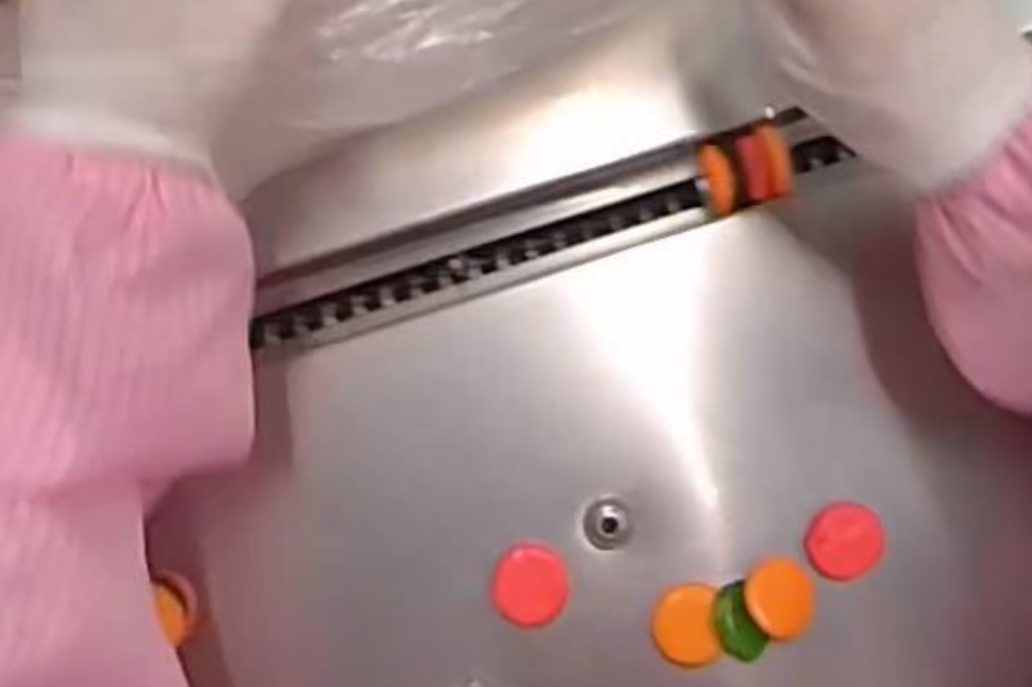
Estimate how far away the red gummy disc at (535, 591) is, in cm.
42.7
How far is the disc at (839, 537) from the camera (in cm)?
43.3
